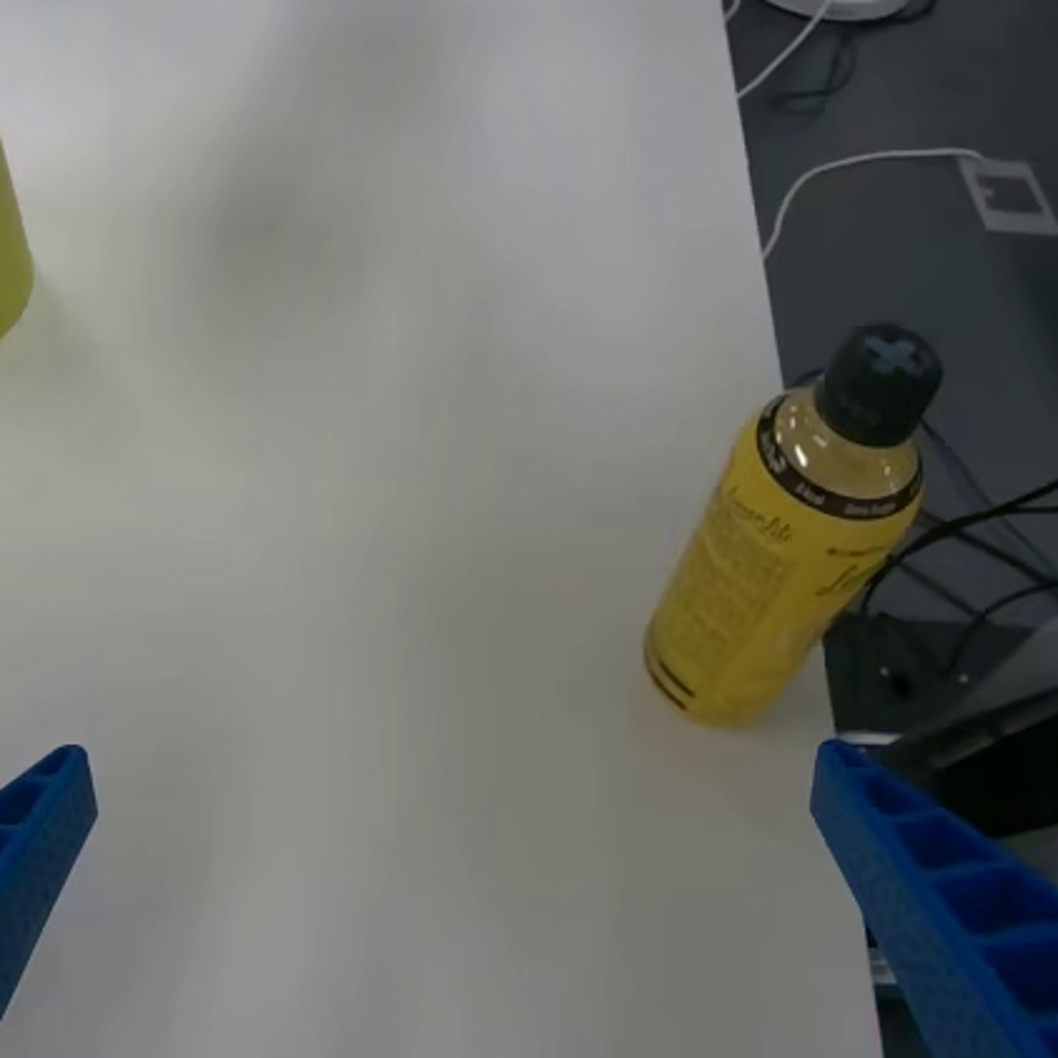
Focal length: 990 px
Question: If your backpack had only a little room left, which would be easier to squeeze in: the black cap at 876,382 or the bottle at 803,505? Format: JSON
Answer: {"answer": "the black cap"}

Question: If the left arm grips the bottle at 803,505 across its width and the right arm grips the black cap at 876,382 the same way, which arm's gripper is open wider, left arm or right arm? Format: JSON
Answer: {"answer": "left arm"}

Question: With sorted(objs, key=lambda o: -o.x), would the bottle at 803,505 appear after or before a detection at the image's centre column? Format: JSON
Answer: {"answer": "before"}

